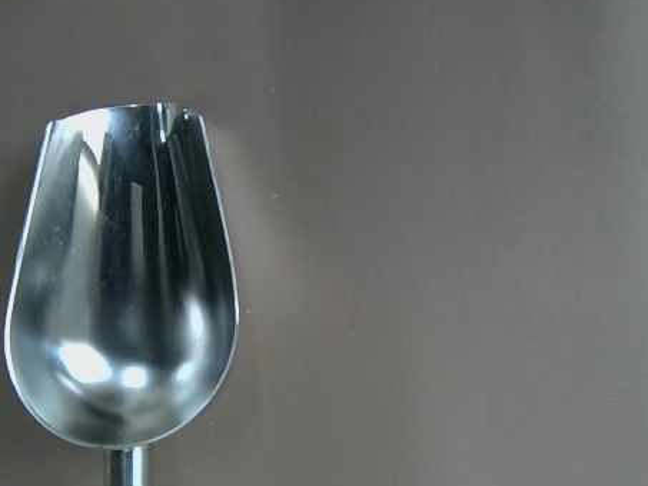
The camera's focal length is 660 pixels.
Quick check: how far is point <346, 456> from point <541, 256> (cm)?

12.4 centimeters.

Tell me the distance between the camera and point <346, 456>. Give it in cm.

29.6 centimeters.

Give the depth of point <419, 179> relative to the camera. Give it in cm.

29.4 centimeters.

What distance is point <29, 9> from the camera at (cm)?

31.7 centimeters.

What's the distance from my viewpoint to point <535, 329> (cm)?

28.6 centimeters.

Is point <176, 60> more distant from the camera than 50 centimeters? (yes/no)

No.

